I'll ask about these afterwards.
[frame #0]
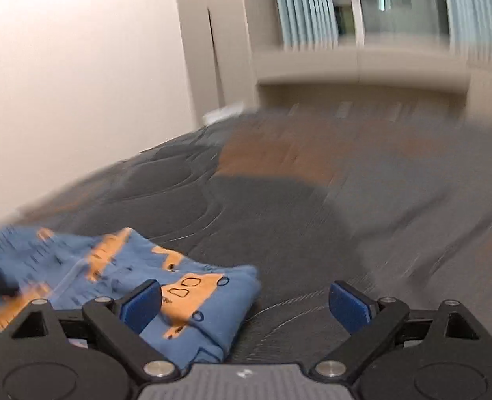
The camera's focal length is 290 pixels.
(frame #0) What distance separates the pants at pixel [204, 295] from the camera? 0.20 m
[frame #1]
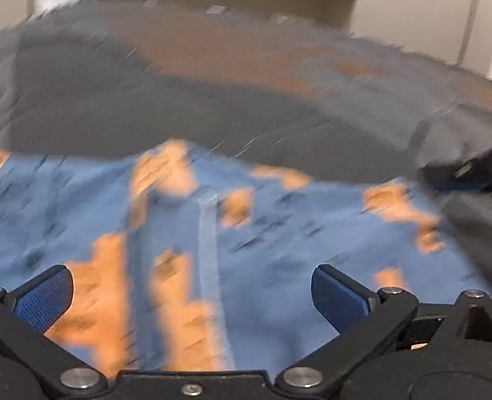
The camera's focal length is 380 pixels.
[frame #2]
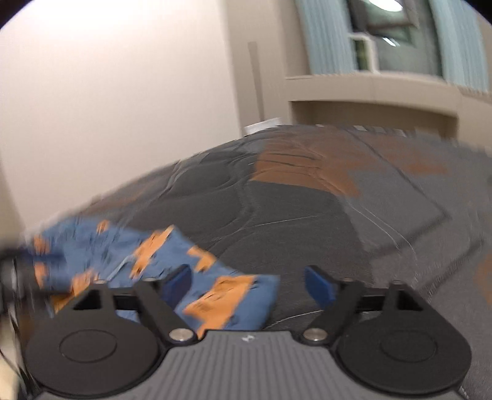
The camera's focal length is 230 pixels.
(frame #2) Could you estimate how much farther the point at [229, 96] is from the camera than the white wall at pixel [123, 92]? 0.70 m
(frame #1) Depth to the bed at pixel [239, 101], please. 0.46 m
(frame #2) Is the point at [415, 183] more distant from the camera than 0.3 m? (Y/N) Y
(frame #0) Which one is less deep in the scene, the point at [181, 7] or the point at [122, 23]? The point at [122, 23]
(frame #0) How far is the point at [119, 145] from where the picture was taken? 1.62 m
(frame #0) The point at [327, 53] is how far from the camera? 1.56 m
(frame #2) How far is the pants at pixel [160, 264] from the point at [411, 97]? 1.73 m
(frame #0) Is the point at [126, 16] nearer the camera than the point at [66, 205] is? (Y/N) N
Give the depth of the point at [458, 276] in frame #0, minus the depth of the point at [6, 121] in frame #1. -0.10 m
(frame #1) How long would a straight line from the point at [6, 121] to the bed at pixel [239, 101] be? 0.27 m
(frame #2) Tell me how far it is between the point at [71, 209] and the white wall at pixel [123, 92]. 0.83 m
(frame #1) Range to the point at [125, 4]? 1.10 m
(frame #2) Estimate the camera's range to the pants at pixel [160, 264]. 0.26 m
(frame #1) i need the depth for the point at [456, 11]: 1.73 m
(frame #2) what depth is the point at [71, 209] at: 1.11 m
